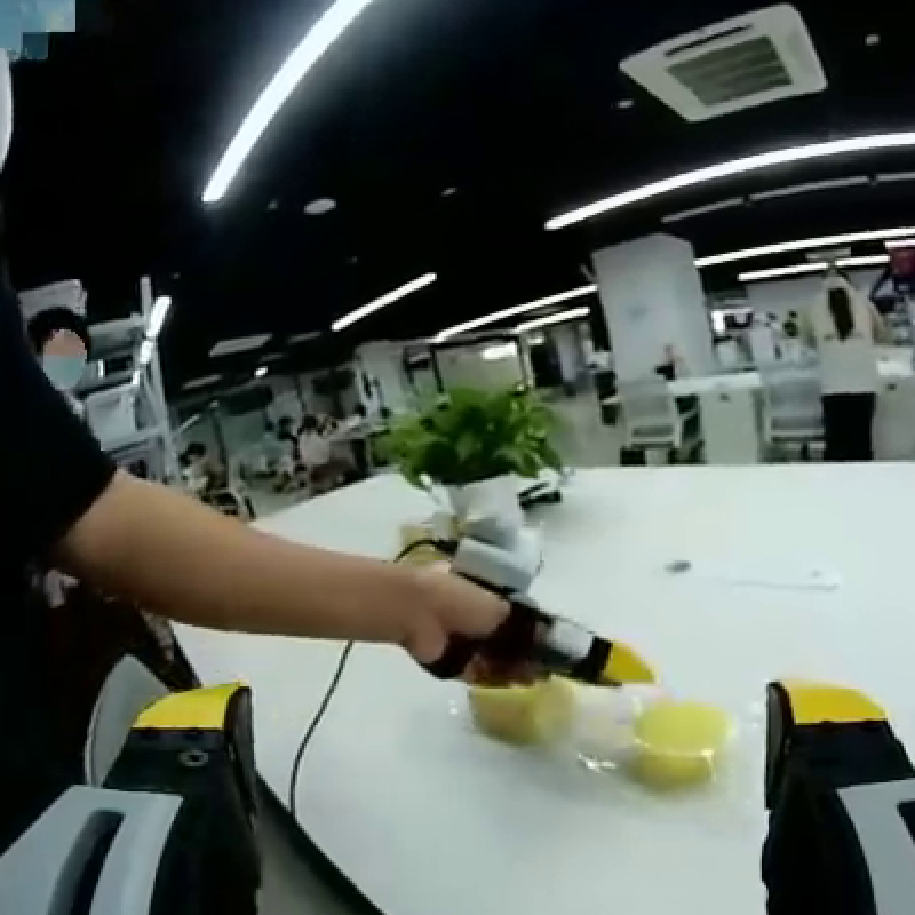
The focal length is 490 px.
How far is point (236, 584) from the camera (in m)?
0.28
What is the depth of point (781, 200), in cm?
440.0
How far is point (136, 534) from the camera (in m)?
0.26
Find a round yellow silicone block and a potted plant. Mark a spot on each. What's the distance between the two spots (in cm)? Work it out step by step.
Round yellow silicone block: at (682, 737), depth ≈ 32.7 cm
Potted plant: at (481, 440), depth ≈ 92.8 cm
Gap across the image ≈ 33.9 cm
Depth gap = 92.8 - 32.7 = 60.1 cm
Distance = √(gap across the image² + depth gap²) = √(33.9² + 60.1²) = 69.0 cm
